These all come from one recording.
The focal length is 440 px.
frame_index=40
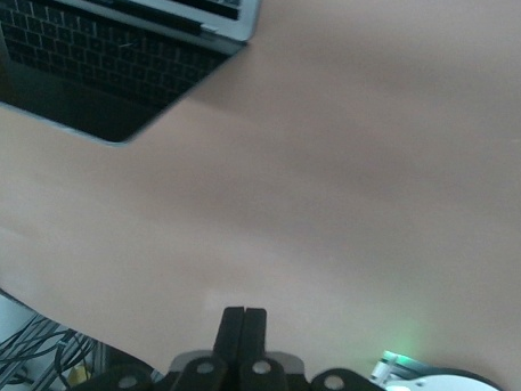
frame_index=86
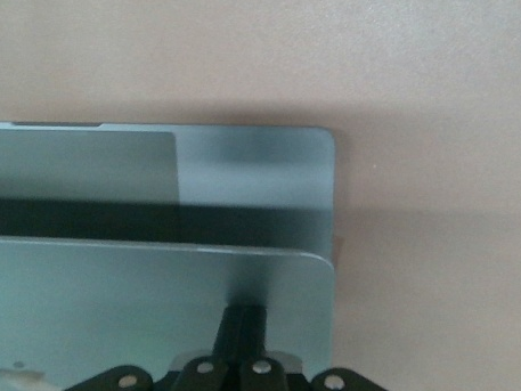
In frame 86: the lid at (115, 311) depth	17.4 centimeters
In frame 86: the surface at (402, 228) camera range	24.0 centimeters
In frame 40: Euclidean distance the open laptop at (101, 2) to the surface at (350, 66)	24.2 centimeters
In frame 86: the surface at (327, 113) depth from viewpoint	22.8 centimeters
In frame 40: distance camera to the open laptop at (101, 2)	41.3 centimeters
